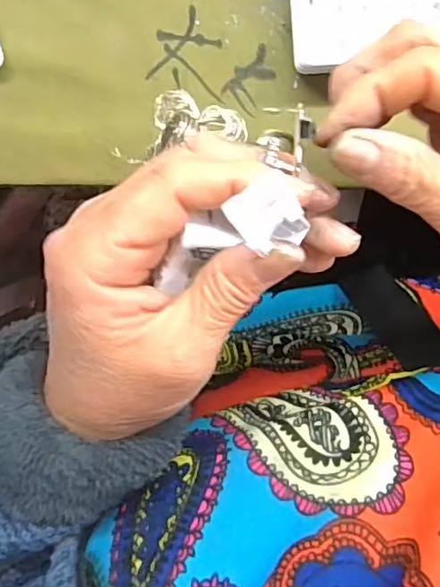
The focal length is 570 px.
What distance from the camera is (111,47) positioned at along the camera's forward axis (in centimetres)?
26.7

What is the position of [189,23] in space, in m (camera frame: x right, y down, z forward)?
(-0.014, -0.132, 0.267)

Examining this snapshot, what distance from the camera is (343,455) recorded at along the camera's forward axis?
0.248 metres

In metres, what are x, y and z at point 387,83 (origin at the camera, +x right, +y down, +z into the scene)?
(0.054, -0.068, 0.172)

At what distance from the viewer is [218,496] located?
24.9 centimetres

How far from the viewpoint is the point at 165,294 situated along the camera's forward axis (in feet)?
0.647

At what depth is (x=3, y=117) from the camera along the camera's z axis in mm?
273

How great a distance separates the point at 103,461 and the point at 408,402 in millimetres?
132

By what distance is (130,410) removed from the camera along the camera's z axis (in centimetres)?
20.7

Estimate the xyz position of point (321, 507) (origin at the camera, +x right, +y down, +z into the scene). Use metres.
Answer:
(0.041, 0.083, 0.231)

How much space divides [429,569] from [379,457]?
2.09 inches

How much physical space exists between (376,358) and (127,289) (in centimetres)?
18.0

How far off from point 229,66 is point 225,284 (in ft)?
0.447

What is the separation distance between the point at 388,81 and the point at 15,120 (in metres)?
0.181

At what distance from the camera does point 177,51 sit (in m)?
0.270

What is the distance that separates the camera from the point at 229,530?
238 mm

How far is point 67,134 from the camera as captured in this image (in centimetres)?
27.3
